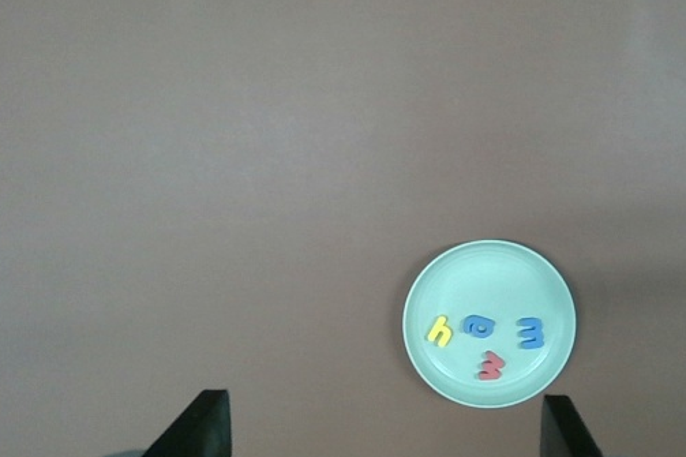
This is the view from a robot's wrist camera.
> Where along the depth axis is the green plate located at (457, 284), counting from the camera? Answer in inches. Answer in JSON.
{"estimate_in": 24.7}
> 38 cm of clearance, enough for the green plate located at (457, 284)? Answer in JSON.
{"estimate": true}
